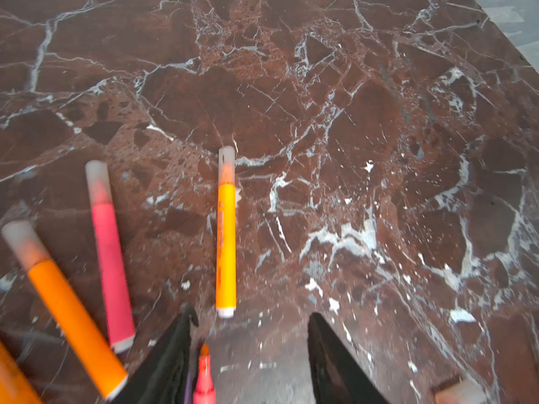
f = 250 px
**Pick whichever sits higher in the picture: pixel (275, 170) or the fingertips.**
Pixel (275, 170) is higher in the picture.

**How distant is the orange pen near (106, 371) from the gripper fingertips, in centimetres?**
The fingertips are 12.6 cm from the orange pen near (106, 371).

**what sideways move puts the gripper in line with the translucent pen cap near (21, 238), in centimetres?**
Approximately 15.8 cm left.

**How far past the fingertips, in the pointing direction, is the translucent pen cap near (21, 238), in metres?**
I'd say 0.079 m.

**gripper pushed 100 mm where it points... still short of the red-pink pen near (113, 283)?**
Nope.

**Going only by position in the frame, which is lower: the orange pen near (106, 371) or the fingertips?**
In the frame, the orange pen near (106, 371) appears lower than the fingertips.

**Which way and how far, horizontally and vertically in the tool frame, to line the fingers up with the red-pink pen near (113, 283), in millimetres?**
The sideways and vertical offset from the gripper's axis to the red-pink pen near (113, 283) is 94 mm left and 47 mm down.

